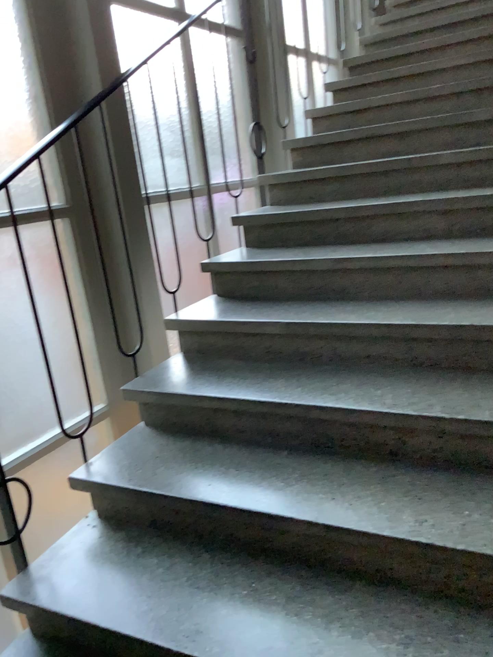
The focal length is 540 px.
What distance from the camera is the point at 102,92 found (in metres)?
2.12

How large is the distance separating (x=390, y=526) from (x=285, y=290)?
115 centimetres

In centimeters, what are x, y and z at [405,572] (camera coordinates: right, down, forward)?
(37, 58, 126)

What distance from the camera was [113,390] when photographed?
2.41m

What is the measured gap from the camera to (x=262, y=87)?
9.14ft

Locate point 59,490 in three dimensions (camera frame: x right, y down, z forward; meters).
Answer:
(-0.74, 0.67, 2.16)

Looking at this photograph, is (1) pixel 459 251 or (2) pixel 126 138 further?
(2) pixel 126 138

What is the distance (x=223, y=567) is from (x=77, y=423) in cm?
106

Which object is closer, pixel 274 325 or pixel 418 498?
pixel 418 498

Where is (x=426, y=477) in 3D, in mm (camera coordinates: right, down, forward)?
(471, 407, 1417)

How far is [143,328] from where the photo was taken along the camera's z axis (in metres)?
2.43

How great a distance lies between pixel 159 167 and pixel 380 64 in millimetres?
1973

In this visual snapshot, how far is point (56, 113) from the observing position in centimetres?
210

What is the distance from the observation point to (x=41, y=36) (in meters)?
2.03

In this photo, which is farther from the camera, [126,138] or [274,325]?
[126,138]

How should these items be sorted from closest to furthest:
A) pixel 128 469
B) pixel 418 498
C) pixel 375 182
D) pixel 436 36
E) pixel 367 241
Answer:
pixel 418 498 → pixel 128 469 → pixel 367 241 → pixel 375 182 → pixel 436 36

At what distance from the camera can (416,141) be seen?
8.69 feet

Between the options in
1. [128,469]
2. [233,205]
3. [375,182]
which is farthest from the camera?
[233,205]

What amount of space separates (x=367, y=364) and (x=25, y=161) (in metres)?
1.30

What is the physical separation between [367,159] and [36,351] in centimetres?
180

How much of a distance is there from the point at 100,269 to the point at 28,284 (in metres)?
0.56

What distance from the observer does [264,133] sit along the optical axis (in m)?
2.82

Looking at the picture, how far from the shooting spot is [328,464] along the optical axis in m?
1.53
